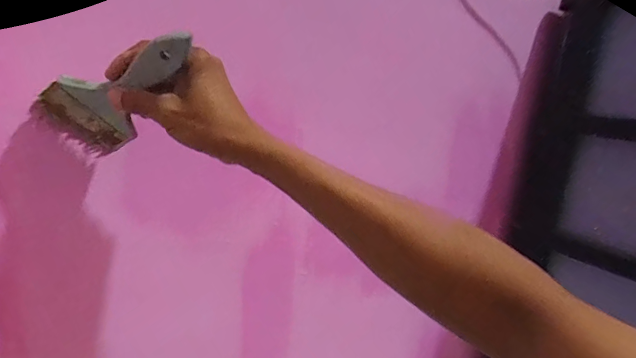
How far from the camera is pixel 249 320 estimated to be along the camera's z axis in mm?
544

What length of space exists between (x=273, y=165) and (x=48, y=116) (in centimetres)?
22.2

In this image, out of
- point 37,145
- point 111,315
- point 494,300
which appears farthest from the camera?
point 111,315

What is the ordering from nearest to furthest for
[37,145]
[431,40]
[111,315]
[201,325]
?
[37,145]
[111,315]
[201,325]
[431,40]

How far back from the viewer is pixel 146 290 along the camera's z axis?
0.457 metres

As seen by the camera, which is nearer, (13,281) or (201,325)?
(13,281)

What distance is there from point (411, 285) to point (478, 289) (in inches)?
1.85

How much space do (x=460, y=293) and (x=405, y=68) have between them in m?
0.643

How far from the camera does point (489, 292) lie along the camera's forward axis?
25.1 cm

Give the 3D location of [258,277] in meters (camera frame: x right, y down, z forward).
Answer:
(-0.082, 0.137, 0.533)

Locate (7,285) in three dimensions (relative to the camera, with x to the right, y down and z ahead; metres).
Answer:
(-0.301, 0.103, 0.371)

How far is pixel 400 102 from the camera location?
881 millimetres

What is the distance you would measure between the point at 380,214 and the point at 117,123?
0.241 m

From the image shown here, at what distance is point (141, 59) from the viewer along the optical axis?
279 mm

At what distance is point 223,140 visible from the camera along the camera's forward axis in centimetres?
28.2

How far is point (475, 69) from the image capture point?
699mm

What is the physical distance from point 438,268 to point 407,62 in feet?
2.077

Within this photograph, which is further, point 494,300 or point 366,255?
point 366,255

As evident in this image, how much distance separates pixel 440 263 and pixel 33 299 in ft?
1.303

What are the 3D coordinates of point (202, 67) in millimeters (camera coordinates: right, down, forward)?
(-87, -84, 286)

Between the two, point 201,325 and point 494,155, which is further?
point 494,155

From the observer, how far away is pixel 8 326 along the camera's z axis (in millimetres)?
379

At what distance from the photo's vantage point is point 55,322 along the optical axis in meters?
0.407
